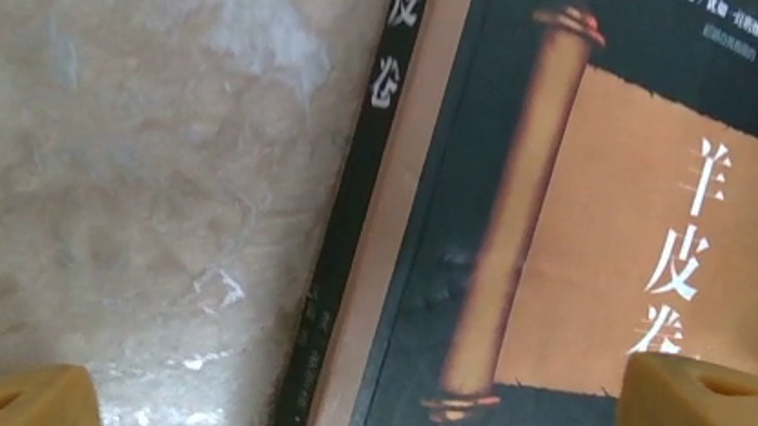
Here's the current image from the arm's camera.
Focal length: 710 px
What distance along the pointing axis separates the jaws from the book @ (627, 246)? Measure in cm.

4.2 centimeters.

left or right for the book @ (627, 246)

Right.

